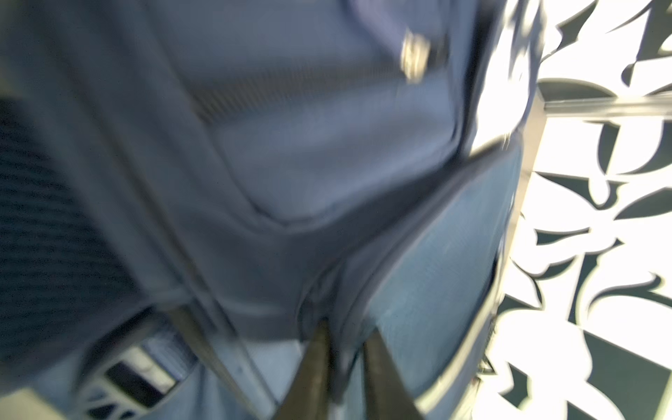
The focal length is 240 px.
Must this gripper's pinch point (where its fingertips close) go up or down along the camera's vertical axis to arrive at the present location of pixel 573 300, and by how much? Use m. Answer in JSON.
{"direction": "down", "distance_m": 0.169}

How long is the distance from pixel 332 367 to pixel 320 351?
1.3 cm

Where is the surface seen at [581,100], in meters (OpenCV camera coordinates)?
(0.571, -0.230, 0.557)

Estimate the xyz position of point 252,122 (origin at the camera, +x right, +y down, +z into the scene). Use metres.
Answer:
(-0.023, -0.019, 0.060)

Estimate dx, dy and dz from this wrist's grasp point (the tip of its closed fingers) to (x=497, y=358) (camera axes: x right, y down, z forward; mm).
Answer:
(446, 366, 574)

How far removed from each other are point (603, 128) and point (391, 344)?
0.763 m

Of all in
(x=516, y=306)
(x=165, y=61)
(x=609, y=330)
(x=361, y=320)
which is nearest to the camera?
(x=165, y=61)

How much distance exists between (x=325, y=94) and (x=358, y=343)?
79 mm

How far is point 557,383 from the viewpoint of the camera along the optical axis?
576 millimetres

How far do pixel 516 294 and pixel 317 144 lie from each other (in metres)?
0.798

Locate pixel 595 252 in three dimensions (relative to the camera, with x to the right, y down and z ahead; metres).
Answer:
(0.591, 0.108, 0.544)

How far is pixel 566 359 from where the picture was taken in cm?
56.6

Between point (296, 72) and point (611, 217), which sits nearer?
point (296, 72)

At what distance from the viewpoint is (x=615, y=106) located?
52.7cm

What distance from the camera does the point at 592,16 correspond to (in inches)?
13.56

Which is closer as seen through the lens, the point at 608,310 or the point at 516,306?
the point at 608,310

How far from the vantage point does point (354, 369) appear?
0.273ft

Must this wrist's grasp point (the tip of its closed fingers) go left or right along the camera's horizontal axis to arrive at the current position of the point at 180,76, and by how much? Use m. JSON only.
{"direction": "left", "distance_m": 0.036}

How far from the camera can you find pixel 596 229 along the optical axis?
546 millimetres

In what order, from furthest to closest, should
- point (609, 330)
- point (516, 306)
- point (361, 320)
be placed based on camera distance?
1. point (516, 306)
2. point (609, 330)
3. point (361, 320)

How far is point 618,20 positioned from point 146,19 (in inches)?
22.58

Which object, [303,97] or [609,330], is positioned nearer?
[303,97]

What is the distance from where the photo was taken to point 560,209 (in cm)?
59.4

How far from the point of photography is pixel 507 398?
646 millimetres

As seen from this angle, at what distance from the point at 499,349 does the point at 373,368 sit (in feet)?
2.688

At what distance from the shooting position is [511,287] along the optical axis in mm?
657

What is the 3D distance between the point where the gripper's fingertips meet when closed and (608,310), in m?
0.756
